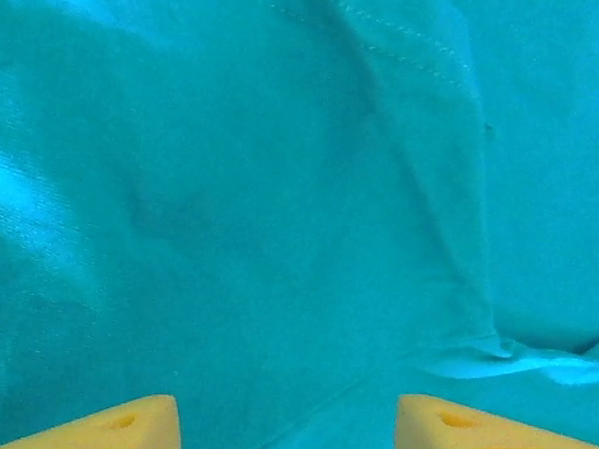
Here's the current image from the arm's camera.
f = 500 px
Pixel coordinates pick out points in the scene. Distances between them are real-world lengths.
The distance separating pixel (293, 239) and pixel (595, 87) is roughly 16.7 centimetres.
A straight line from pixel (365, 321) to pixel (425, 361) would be 3.2 centimetres long.
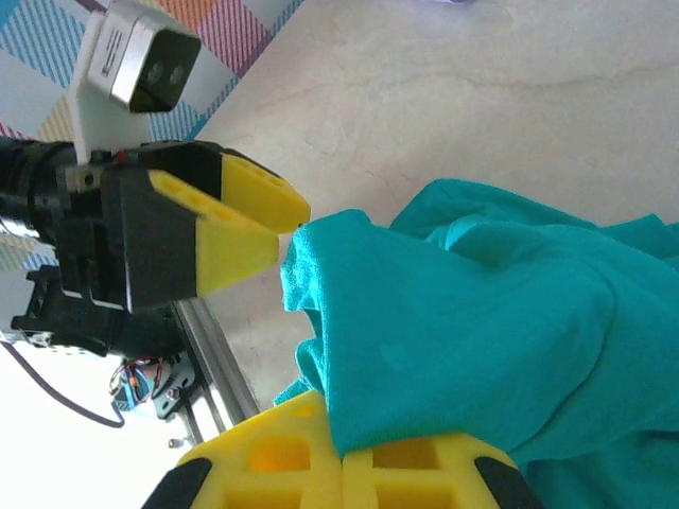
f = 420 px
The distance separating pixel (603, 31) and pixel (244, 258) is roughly 33.8 centimetres.
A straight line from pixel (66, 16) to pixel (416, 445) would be 67.7 centimetres long.
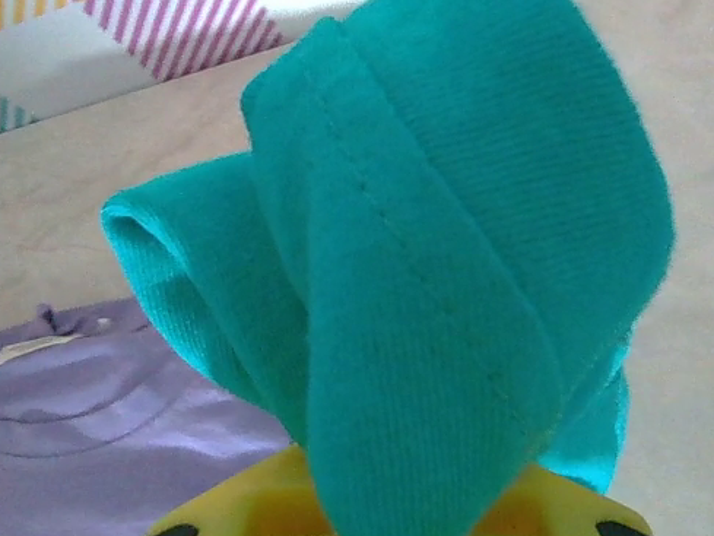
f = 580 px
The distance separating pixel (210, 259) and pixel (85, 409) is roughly 24.1 centimetres.
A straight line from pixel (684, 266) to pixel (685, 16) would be 14.2 centimetres long.
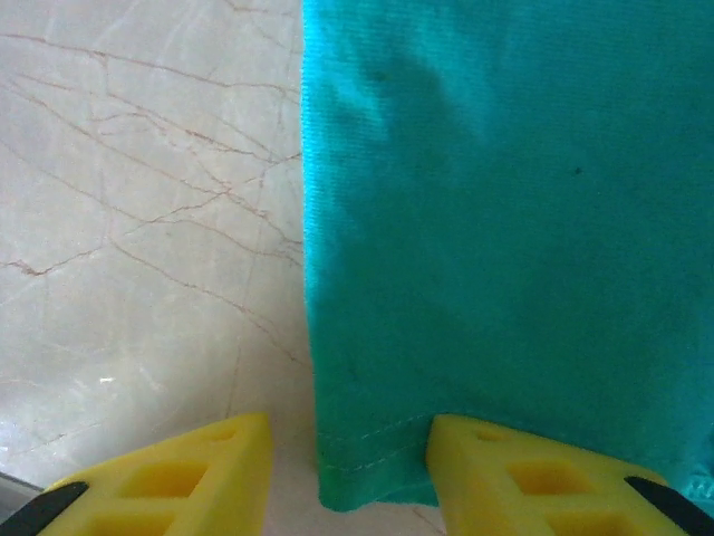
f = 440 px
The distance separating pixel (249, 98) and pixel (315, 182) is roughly 1.9 centimetres.
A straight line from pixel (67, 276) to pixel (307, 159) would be 5.6 centimetres long.
